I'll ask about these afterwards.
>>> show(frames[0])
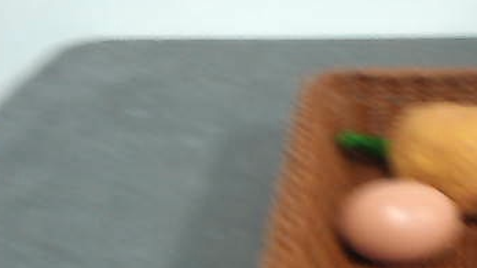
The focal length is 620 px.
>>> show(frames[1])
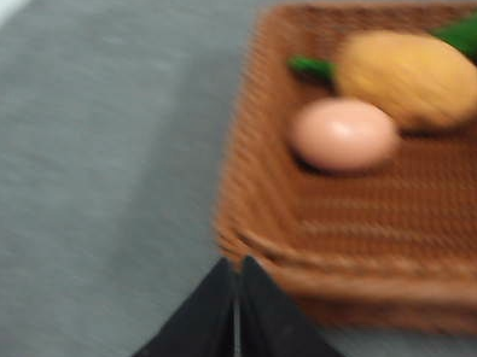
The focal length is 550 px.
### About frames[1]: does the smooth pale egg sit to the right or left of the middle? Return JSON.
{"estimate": "right"}

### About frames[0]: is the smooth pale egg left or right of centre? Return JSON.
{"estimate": "right"}

